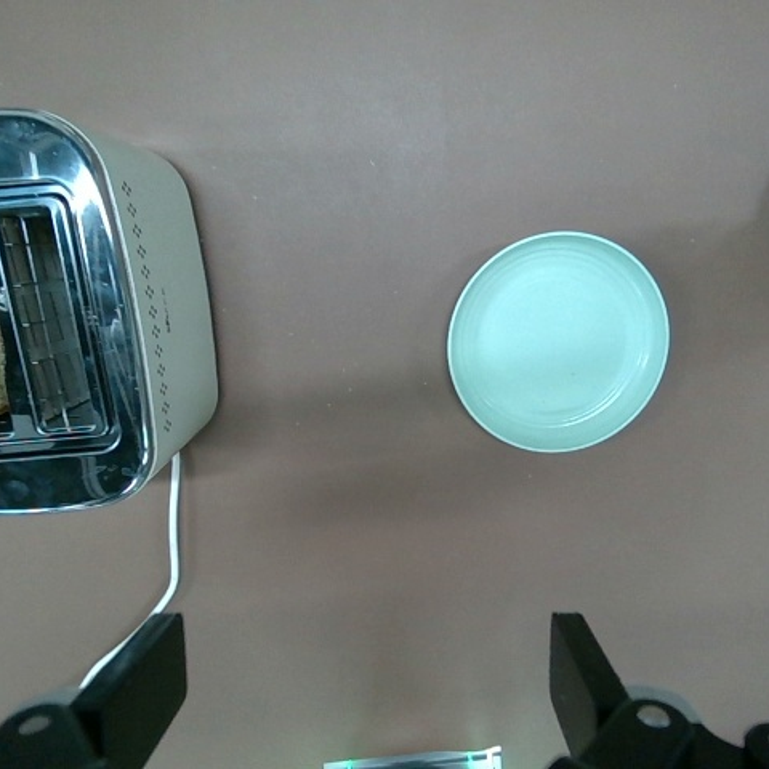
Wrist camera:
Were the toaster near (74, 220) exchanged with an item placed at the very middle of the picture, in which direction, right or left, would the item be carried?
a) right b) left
b) left
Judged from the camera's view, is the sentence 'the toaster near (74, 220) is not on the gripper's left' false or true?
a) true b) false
b) false
